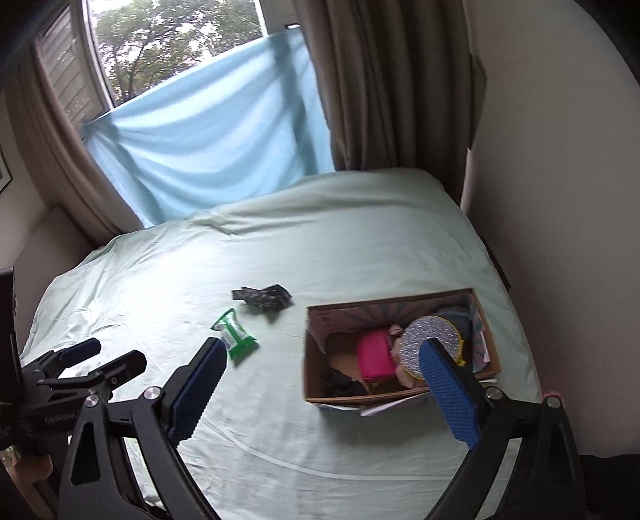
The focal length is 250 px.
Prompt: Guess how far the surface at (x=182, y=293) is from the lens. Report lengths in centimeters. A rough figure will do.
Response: ~66cm

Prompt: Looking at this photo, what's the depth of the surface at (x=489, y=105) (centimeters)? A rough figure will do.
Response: ~53cm

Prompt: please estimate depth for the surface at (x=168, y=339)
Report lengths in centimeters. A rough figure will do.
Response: ~56cm

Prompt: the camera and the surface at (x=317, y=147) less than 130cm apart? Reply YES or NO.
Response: YES

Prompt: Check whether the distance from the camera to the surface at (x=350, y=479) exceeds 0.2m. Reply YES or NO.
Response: YES

